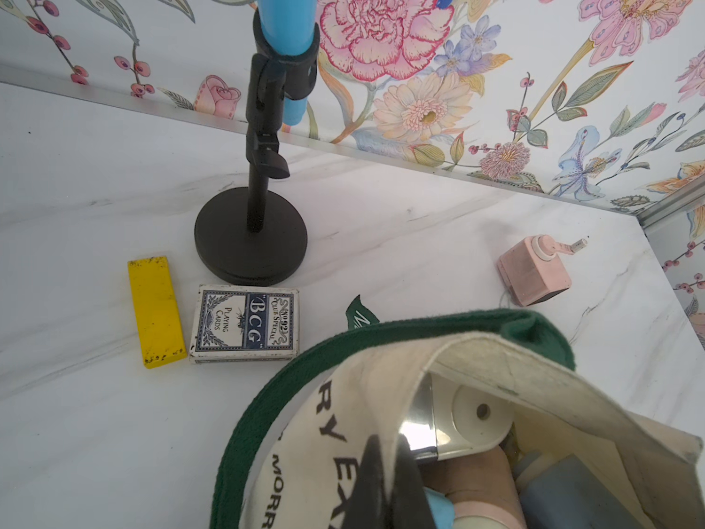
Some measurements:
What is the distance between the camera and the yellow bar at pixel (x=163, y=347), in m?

~0.264 meters

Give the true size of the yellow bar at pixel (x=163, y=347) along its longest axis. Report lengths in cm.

~9.2 centimeters

